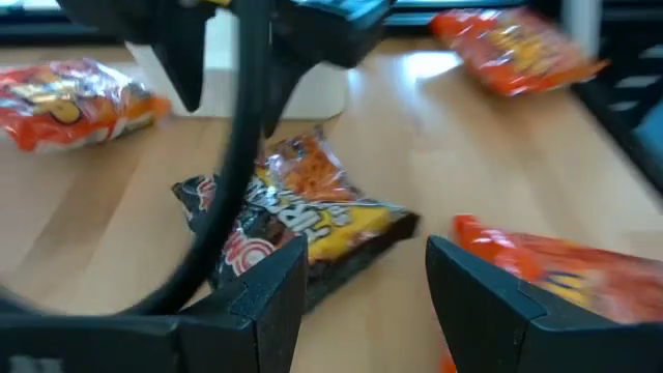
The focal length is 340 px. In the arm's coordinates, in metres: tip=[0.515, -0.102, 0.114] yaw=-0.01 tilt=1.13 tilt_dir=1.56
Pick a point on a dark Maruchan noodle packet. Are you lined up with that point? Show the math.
Dark Maruchan noodle packet: at (301, 219)
Where the gripper would land if lowered straight down: (352, 360)
Gap right in the image ≈ -0.029 m
Gap up in the image ≈ 0.059 m
Image right, in the arm's axes = (cos(yaw), sin(yaw)) = (cos(-0.01), sin(-0.01)) = (1.000, -0.010)
Image up, in the arm's axes = (-sin(yaw), cos(yaw)) = (0.010, 1.000)
Move = gap right * image right + gap up * image up = -0.029 * (1.000, -0.010) + 0.059 * (0.010, 1.000) = (-0.028, 0.059) m
New position = tip + move = (0.515, -0.102) + (-0.028, 0.059) = (0.487, -0.043) m
Length of the move = sqrt((-0.028)^2 + 0.059^2) = 0.065 m
Lined up (within 0.02 m)? 0.065 >= 0.02, so no
